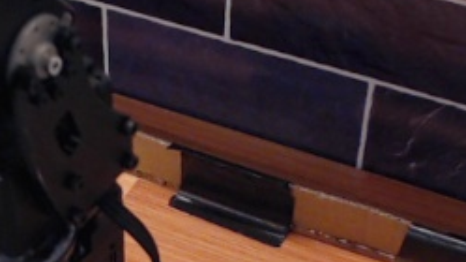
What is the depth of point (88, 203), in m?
0.292
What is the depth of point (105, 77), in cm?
29.2
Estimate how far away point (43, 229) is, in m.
0.295
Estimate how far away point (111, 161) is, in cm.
29.3
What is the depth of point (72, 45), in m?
0.254
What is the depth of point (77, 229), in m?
0.307
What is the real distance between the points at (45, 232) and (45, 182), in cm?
2.9
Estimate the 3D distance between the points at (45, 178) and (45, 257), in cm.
3.2
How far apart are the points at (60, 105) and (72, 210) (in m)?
0.034
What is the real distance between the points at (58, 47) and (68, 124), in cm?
2.4
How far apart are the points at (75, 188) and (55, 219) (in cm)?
0.9
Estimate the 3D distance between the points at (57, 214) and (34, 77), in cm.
4.4
